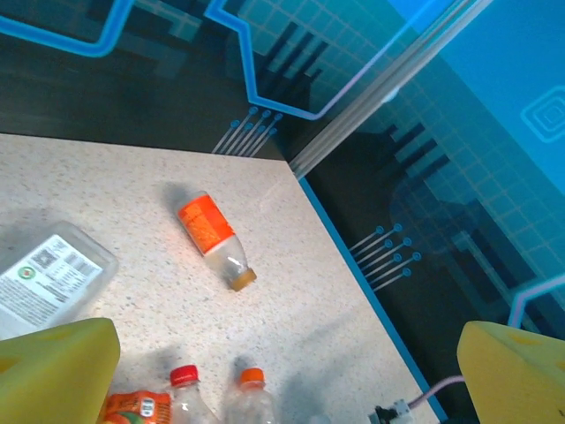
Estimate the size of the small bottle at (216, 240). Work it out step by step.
Physical span ≈ 15.5 cm
Opposite edges: (189, 196), (244, 286)
Apparent span = √((244 - 189)² + (286 - 196)²) = 105 px
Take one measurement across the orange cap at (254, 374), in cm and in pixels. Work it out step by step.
Physical span ≈ 2.9 cm
Opposite edges: (240, 376), (263, 374)
Apparent span = √((263 - 240)² + (376 - 374)²) = 23 px
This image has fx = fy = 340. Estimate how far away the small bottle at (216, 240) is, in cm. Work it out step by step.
Distance from the camera = focal length · physical span / apparent span = 340 · 15.5 / 105 = 50.2 cm
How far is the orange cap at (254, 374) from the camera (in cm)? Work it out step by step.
Distance from the camera = focal length · physical span / apparent span = 340 · 2.9 / 23 = 42.9 cm
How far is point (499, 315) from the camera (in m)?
0.647
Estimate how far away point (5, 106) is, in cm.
40.7
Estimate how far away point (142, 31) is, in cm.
41.2
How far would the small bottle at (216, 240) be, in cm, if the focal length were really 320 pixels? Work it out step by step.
Distance from the camera = focal length · physical span / apparent span = 320 · 15.5 / 105 = 47.2 cm
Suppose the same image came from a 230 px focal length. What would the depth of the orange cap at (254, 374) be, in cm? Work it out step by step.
Distance from the camera = focal length · physical span / apparent span = 230 · 2.9 / 23 = 29.0 cm
